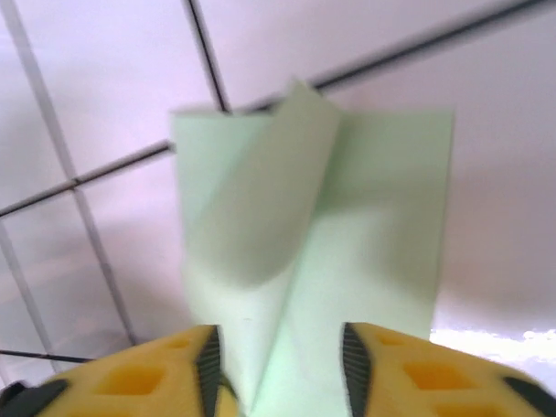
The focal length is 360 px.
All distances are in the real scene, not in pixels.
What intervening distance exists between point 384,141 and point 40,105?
16.1 centimetres

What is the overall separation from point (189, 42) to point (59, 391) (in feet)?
0.341

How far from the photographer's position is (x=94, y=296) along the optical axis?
19.1 centimetres

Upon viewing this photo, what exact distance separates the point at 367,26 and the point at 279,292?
0.282 feet

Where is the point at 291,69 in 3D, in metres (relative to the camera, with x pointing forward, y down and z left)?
(0.104, -0.040, -0.004)

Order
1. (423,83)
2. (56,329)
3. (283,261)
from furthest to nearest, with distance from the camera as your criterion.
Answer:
(56,329) > (283,261) > (423,83)

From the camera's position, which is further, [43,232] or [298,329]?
[43,232]

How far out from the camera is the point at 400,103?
92 mm

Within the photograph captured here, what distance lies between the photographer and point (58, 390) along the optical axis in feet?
0.200

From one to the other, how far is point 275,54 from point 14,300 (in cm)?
25.3

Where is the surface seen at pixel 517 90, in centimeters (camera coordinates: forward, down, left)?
(8.0, -2.6, -5.3)

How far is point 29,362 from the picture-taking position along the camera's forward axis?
0.858ft

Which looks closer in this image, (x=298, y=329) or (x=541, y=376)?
(x=541, y=376)

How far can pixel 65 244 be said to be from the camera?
191 mm

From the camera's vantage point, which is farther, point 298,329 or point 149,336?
point 149,336

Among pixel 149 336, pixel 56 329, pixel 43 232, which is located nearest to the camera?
pixel 149 336

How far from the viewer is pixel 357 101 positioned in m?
0.097

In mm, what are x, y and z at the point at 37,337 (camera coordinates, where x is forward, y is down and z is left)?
(243, 88, 165)

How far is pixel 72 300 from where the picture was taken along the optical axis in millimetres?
204

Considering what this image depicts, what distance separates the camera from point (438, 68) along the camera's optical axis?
0.086m

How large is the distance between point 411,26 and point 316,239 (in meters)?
0.064

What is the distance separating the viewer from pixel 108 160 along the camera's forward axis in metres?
0.155
